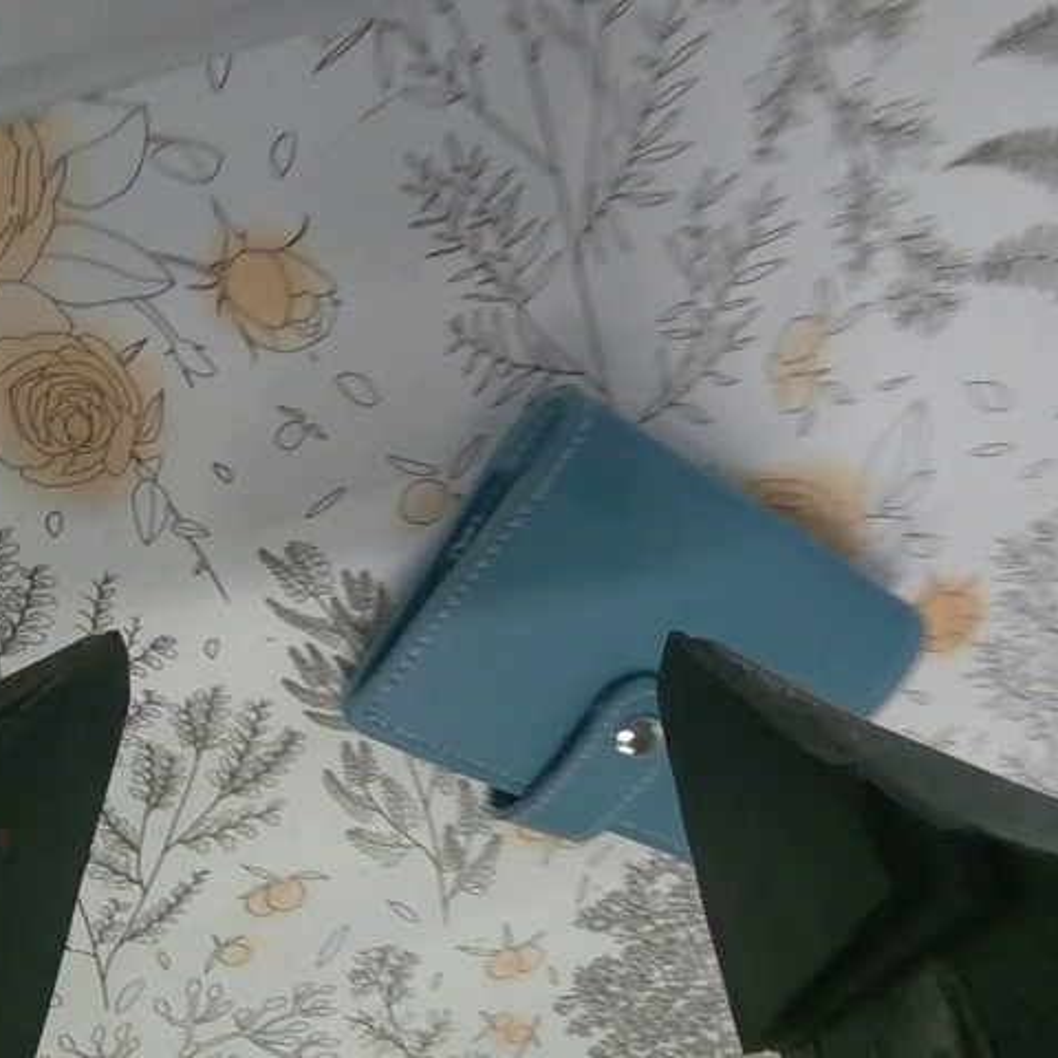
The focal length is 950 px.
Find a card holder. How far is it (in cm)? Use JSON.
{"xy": [605, 552], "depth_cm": 17.2}
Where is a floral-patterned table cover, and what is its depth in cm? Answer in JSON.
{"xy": [80, 373], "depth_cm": 15.3}
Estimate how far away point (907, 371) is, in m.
0.19
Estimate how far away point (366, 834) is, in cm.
21.1
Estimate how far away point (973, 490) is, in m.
0.21
